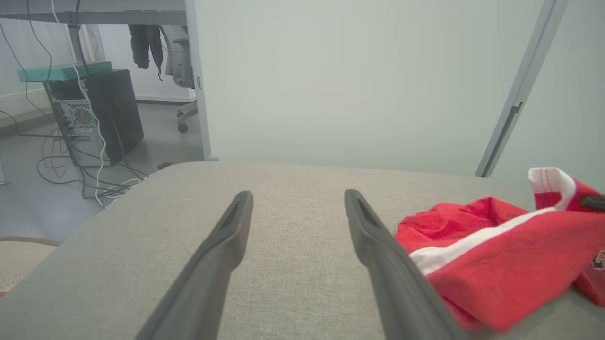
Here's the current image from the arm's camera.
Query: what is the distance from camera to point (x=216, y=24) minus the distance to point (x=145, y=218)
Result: My estimate is 33.1 cm.
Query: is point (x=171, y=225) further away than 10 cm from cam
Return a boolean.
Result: True
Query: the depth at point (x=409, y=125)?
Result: It's roughly 76.6 cm from the lens.
